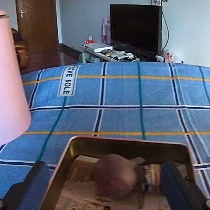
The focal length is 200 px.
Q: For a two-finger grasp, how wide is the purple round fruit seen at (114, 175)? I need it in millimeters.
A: 51mm
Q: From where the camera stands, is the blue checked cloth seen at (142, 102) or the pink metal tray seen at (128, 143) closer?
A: The pink metal tray
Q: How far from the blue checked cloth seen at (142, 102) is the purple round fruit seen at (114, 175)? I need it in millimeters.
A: 218mm
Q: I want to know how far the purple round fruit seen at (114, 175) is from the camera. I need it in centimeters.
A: 20.3cm
